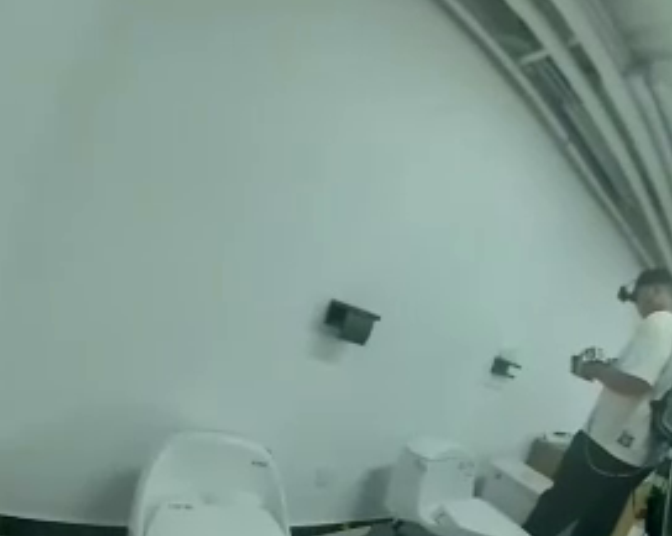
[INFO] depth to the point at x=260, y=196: 1.27 m
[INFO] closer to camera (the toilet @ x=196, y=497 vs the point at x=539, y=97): the toilet @ x=196, y=497
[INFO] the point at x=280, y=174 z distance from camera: 1.30 m
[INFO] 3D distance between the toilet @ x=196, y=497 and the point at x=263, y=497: 0.19 m
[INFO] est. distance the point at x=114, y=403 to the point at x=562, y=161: 2.63 m
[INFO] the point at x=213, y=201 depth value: 1.20 m
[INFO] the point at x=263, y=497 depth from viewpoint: 0.96 m
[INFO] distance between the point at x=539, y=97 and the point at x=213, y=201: 1.74 m
